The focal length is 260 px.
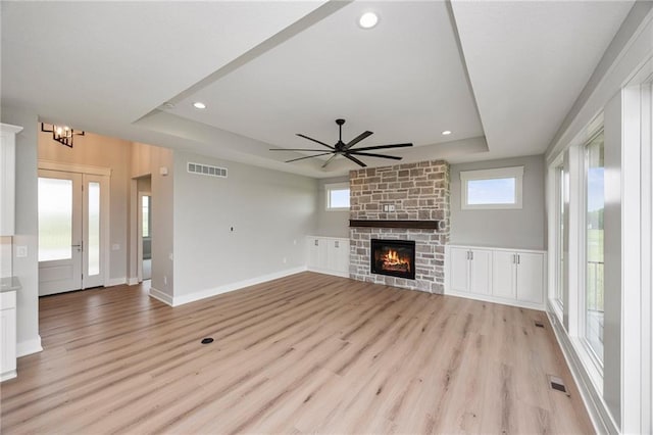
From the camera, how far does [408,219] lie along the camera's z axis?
563 cm

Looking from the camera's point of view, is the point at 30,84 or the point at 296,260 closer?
the point at 30,84

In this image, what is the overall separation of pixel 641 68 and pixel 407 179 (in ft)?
13.8

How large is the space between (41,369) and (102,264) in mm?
3673

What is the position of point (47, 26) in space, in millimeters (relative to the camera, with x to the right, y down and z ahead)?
(-1745, -1196, 1631)

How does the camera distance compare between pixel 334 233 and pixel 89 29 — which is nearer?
pixel 89 29

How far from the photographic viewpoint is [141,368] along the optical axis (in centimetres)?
262

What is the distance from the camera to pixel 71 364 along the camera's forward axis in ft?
8.82

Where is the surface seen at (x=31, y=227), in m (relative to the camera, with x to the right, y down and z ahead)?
(-3.30, 0.11, 2.92)

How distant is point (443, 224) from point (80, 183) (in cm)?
738

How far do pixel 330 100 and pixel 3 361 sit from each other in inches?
162

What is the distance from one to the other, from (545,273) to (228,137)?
18.8 ft

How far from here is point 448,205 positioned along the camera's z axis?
17.9 feet

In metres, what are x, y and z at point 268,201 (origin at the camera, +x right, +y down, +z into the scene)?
(-1.38, -0.38, 6.25)

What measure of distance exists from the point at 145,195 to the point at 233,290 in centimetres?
332

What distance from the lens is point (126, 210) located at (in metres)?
5.95

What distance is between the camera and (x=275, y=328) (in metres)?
3.59

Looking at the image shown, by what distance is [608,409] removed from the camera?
1778 mm

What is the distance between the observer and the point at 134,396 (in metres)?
2.21

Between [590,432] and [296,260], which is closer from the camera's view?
[590,432]

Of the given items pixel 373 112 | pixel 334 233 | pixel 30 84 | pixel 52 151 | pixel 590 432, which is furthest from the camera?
pixel 334 233

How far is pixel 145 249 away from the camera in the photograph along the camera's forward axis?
857 cm

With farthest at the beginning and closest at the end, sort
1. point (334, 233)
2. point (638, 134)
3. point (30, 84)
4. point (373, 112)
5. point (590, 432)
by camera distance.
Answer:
point (334, 233) → point (373, 112) → point (30, 84) → point (590, 432) → point (638, 134)
